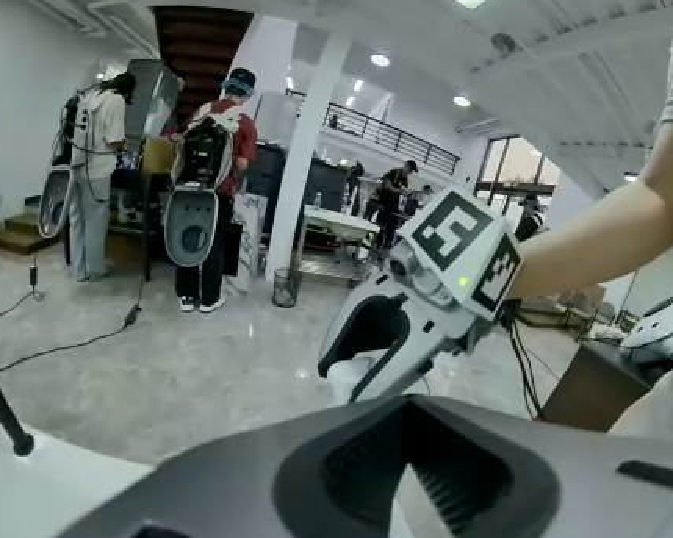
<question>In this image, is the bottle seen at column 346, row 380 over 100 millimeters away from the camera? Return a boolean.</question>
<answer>true</answer>
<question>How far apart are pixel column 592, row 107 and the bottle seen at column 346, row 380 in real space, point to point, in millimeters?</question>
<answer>Close to 3497 millimeters.</answer>
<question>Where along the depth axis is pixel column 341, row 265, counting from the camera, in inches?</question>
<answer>102.7 inches, roughly.</answer>
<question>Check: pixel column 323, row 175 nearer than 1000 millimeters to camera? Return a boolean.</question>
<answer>false</answer>
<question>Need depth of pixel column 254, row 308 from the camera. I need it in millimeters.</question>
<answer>The camera is 1919 millimeters from pixel column 254, row 308.</answer>
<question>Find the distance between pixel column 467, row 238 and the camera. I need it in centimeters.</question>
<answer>It's roughly 14.5 centimeters from the lens.</answer>
